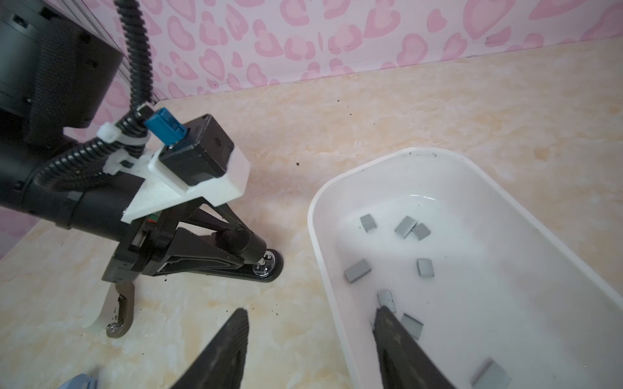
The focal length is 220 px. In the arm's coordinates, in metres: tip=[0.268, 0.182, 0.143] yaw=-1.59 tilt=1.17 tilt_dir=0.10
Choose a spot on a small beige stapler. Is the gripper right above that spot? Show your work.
Small beige stapler: at (116, 313)
Where the gripper would land: (336, 342)
Offset right in the image ≈ -0.272 m
Offset up in the image ≈ 0.043 m
Image right, in the arm's axes = (cos(yaw), sin(yaw)) = (cos(-1.59), sin(-1.59)) = (-0.019, -1.000)
Image up, in the arm's axes = (-sin(yaw), cos(yaw)) = (1.000, -0.019)
Move = offset right × image right + offset up × image up = -0.272 × (-0.019, -1.000) + 0.043 × (1.000, -0.019) = (0.048, 0.271) m
Target = tip + move = (0.268, 0.182) + (0.048, 0.271) = (0.316, 0.453) m
Length of the move = √(0.048² + 0.271²) = 0.275 m
Lined up (within 0.02 m)? 0.275 ≥ 0.02, so no
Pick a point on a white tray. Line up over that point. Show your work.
White tray: at (315, 216)
Where the gripper would land: (336, 342)
Offset right in the image ≈ -0.014 m
Offset up in the image ≈ 0.102 m
Image right, in the arm's axes = (cos(yaw), sin(yaw)) = (cos(-1.59), sin(-1.59)) = (-0.019, -1.000)
Image up, in the arm's axes = (-sin(yaw), cos(yaw)) = (1.000, -0.019)
Move = offset right × image right + offset up × image up = -0.014 × (-0.019, -1.000) + 0.102 × (1.000, -0.019) = (0.102, 0.012) m
Target = tip + move = (0.268, 0.182) + (0.102, 0.012) = (0.370, 0.194) m
Length of the move = √(0.102² + 0.012²) = 0.103 m
Lined up before moving (within 0.02 m)? 0.103 ≥ 0.02, so no
